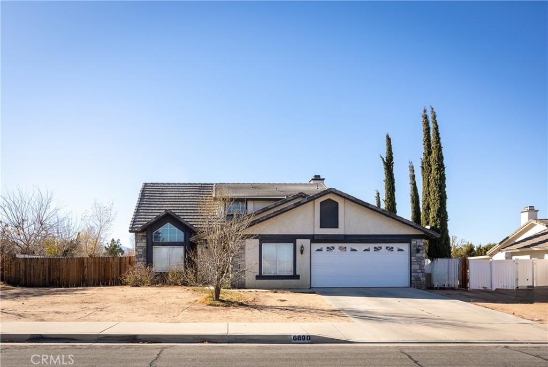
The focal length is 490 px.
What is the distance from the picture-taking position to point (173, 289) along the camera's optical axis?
23.9m

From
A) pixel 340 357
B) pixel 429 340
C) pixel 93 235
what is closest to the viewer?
pixel 340 357

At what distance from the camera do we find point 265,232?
23.7m

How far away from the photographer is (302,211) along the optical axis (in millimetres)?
24141

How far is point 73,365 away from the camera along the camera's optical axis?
30.9ft

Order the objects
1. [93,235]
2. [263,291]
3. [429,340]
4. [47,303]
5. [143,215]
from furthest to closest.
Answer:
[93,235] → [143,215] → [263,291] → [47,303] → [429,340]

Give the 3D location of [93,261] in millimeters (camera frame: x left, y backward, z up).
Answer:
(9743, -26422, -4213)

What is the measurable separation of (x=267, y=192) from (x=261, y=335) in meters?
19.6

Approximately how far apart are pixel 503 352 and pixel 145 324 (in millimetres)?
9208

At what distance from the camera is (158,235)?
27.2m

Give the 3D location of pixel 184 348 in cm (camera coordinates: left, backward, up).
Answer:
(205, -1120, -378)

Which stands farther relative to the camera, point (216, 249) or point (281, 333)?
point (216, 249)

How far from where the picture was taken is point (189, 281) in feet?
81.8

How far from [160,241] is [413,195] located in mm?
19277

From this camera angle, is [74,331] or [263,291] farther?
[263,291]

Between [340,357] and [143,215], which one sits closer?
[340,357]

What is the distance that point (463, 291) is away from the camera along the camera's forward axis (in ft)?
78.0

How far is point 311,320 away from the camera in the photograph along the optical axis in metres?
14.9

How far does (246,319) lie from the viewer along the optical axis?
48.5ft

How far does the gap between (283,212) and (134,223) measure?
9.72 meters

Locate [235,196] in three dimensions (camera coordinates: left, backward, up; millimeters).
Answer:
(2349, -29984, -772)

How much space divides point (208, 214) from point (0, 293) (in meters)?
9.58

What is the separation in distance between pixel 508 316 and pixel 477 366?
25.3 ft
